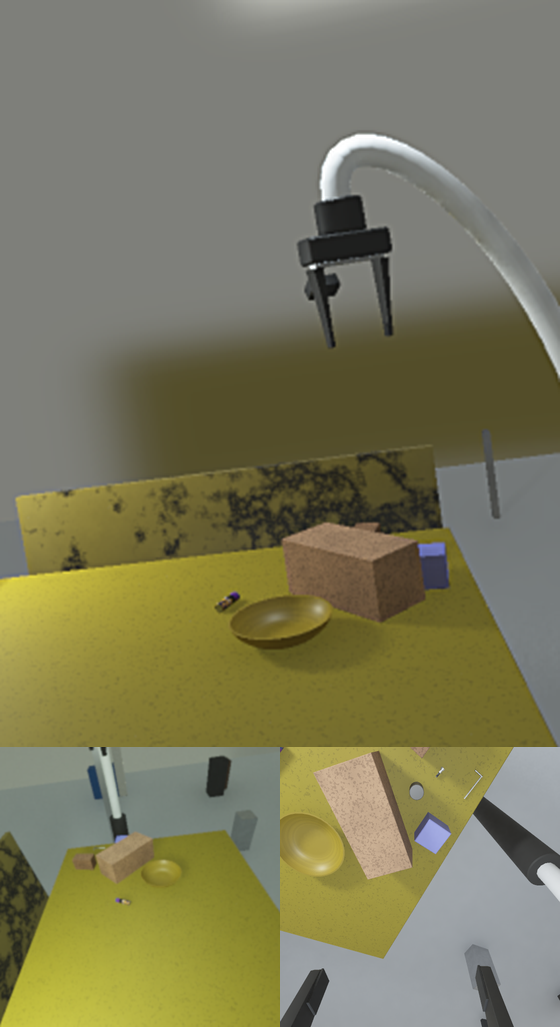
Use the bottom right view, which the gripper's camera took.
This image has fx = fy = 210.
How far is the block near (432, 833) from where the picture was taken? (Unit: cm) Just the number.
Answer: 42.2
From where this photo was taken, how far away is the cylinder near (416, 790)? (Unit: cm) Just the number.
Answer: 39.7
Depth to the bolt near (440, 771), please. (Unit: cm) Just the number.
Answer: 40.4
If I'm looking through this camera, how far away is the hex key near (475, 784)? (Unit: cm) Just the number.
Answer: 42.1
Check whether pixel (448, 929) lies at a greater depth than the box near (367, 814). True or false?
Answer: true
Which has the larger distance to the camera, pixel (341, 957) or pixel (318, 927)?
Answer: pixel (341, 957)
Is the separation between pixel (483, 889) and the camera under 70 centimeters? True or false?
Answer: false
